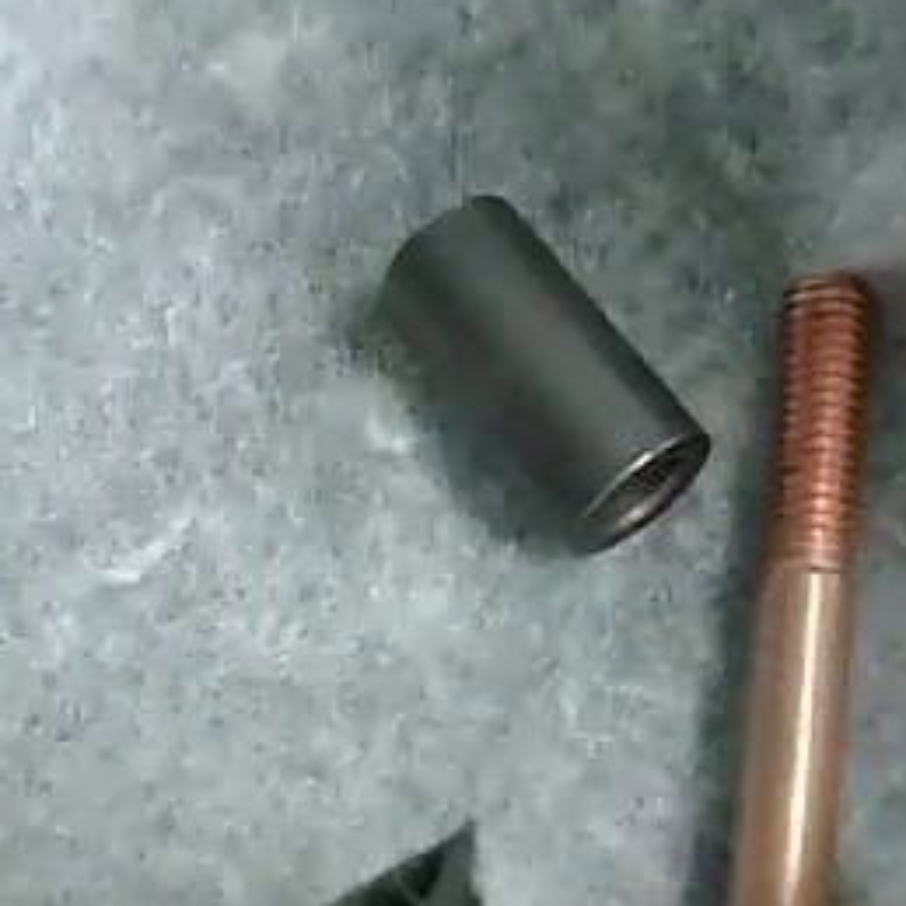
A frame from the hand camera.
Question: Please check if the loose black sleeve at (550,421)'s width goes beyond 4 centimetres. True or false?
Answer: False

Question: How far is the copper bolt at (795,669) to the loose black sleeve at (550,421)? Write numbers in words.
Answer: Three centimetres

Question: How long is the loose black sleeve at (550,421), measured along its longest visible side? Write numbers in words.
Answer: Four centimetres

